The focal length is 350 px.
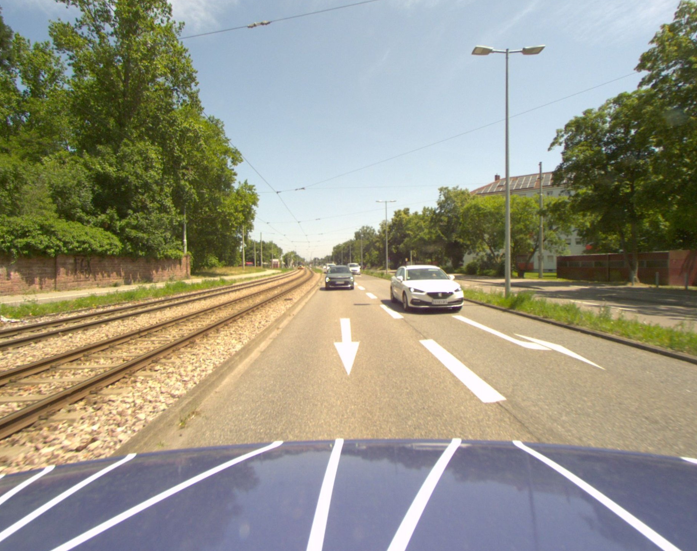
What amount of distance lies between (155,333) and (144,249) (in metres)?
19.2

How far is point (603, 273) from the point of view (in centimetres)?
2801

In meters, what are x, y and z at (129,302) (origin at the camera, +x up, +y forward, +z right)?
(-1.12, 14.37, -9.24)

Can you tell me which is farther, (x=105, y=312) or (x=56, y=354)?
(x=105, y=312)

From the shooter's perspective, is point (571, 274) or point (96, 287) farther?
point (571, 274)

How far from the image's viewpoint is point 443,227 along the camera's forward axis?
175 ft

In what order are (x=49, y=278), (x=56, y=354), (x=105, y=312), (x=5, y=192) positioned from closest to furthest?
1. (x=56, y=354)
2. (x=105, y=312)
3. (x=5, y=192)
4. (x=49, y=278)

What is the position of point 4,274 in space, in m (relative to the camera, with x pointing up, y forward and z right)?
(0.06, 14.82, -15.13)

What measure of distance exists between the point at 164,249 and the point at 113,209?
13.5 feet

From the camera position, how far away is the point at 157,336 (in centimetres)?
811

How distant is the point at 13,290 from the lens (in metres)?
15.2

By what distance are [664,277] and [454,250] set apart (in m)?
30.7

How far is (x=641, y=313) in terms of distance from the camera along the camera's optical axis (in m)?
12.0

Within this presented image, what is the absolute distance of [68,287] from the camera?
1816cm

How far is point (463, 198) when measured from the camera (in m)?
51.4

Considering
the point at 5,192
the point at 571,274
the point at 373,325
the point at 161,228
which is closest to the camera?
the point at 373,325

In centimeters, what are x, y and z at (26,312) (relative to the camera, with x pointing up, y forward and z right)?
(-116, 1054, -1002)

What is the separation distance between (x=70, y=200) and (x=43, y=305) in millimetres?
10019

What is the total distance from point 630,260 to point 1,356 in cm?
3016

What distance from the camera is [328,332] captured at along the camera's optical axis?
28.2 ft

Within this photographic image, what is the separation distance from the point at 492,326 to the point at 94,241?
70.0 ft

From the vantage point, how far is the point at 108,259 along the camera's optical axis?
70.2 ft

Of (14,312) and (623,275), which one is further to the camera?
(623,275)
